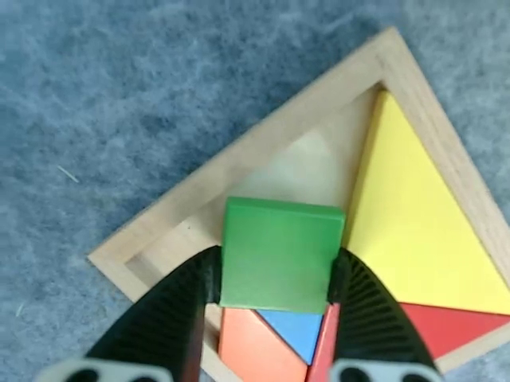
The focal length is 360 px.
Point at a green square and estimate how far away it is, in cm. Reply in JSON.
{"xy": [279, 255], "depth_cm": 10.9}
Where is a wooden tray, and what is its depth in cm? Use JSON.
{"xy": [263, 143], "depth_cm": 10.9}
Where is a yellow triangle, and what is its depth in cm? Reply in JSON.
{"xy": [422, 231], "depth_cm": 11.7}
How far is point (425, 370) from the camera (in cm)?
7.4
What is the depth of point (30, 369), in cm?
15.3
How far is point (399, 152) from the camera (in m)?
0.108
